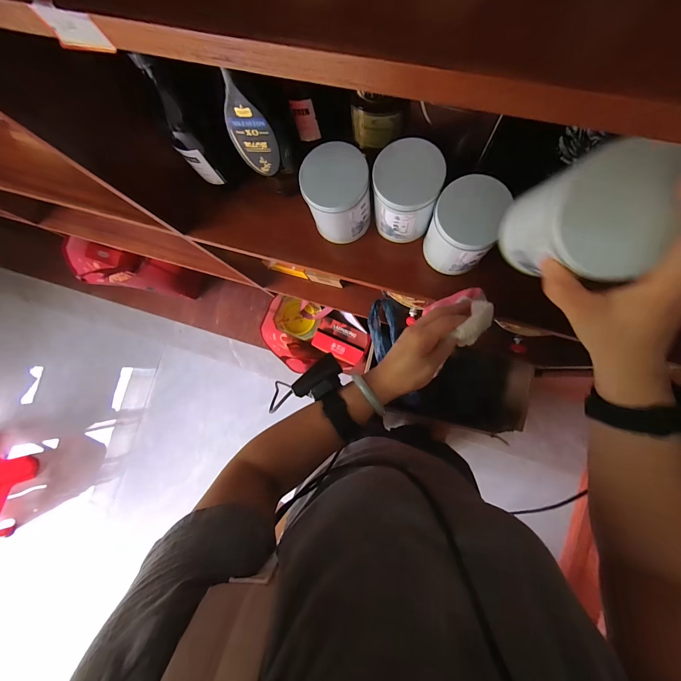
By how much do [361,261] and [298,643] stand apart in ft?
1.87

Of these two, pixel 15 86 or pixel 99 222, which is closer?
pixel 15 86

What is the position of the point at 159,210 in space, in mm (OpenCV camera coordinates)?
(-304, -218, 524)

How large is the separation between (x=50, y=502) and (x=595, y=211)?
86.80 inches

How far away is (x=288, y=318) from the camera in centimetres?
111.6

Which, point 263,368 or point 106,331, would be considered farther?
point 106,331

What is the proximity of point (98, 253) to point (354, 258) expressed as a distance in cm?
108.2

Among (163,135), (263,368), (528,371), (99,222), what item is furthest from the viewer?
(263,368)

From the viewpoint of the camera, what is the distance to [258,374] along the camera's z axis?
134.9 centimetres

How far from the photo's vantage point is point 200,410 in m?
1.38

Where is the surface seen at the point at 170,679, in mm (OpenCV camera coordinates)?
(-82, 163, 150)

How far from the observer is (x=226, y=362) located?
137.4cm

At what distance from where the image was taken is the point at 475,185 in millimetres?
474

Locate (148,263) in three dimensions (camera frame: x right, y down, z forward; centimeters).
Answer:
(-70.3, -28.1, 113.9)

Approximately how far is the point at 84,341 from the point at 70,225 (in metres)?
0.75

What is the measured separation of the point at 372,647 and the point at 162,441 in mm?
1510

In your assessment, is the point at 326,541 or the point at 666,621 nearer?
the point at 326,541

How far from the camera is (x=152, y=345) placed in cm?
142.8

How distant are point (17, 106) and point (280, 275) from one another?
25.31 inches

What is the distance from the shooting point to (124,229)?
40.10 inches

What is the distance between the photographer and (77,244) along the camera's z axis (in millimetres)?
1104

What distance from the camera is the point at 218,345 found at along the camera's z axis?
4.538 ft

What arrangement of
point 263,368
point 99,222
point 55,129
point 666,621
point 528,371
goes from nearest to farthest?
point 666,621, point 55,129, point 528,371, point 99,222, point 263,368
